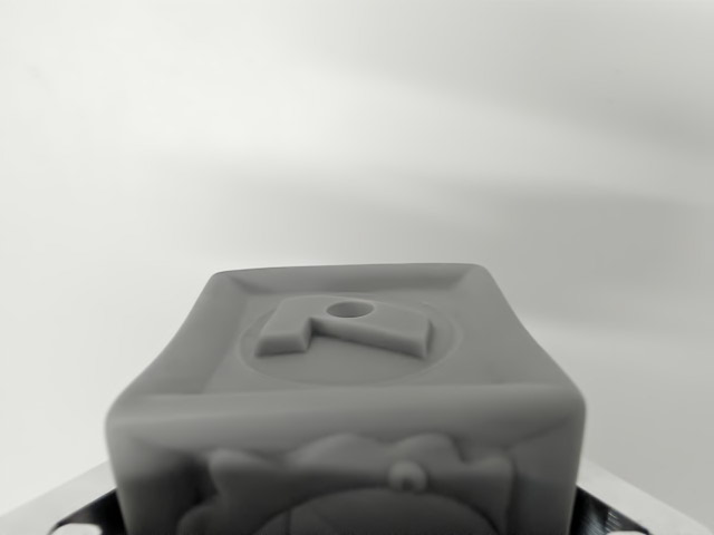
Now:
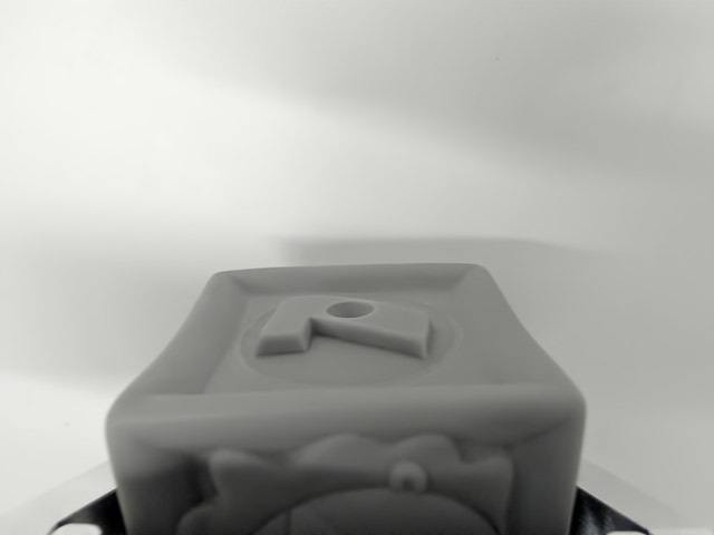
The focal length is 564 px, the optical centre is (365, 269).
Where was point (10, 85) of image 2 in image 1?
out of view
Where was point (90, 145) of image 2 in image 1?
out of view
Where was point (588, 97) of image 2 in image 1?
out of view
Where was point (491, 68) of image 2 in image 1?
out of view
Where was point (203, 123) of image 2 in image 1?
out of view
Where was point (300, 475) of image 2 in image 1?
moved
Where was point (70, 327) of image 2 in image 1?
out of view
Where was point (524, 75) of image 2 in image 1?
out of view
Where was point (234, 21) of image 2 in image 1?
out of view
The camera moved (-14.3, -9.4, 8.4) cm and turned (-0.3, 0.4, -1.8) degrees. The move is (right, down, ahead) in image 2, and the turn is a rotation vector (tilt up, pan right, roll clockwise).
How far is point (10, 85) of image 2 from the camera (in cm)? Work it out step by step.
Match in image 1: out of view, so can't triangulate
Depth ≈ 12.7 cm
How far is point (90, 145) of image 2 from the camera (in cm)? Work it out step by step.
Match in image 1: out of view, so can't triangulate
Depth ≈ 13.0 cm
